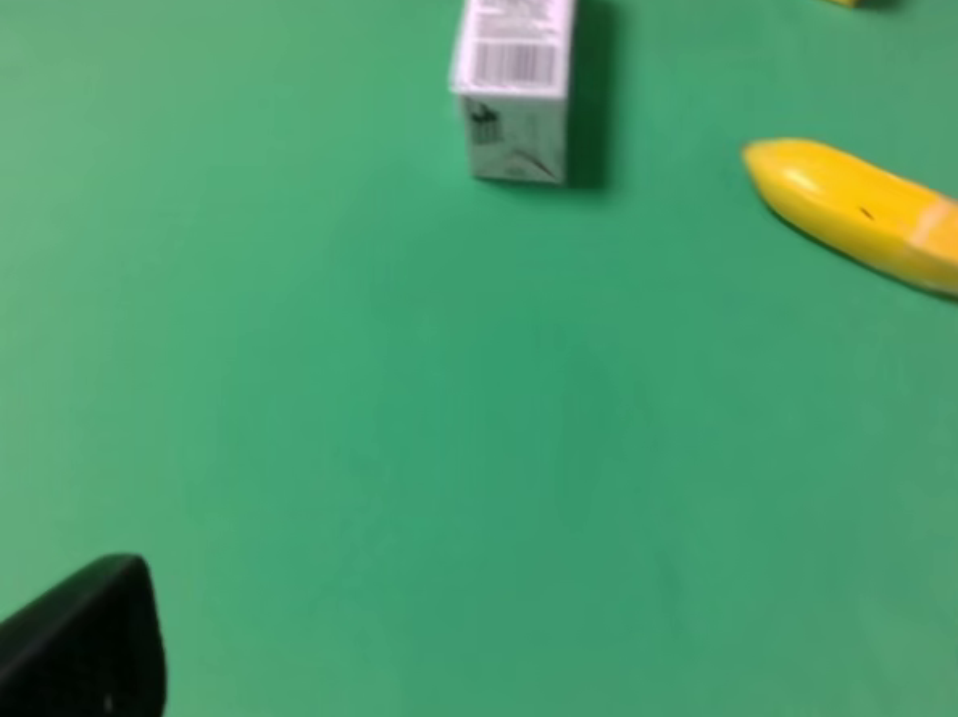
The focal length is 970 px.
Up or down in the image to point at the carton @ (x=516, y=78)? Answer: Up from the camera's view.
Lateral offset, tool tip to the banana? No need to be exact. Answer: Close to 6 inches right.
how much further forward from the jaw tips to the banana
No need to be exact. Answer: Approximately 11 inches.
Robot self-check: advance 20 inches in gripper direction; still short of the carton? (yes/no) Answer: no
